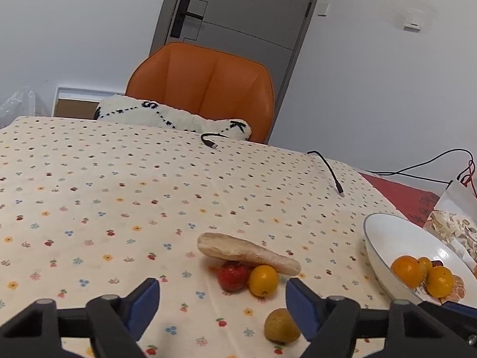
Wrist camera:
Would the part of the white plate seen at x=388, y=234 survive a crop that discards the left half of the image?

Yes.

Nudging the white plate seen at x=388, y=234 so it sits further from the image's vertical centre line means moving it which way, left or right?

Right.

In standard image coordinates, where y grows downward, which of the pale long root or the brownish-green kiwi has the larger y value?

The brownish-green kiwi.

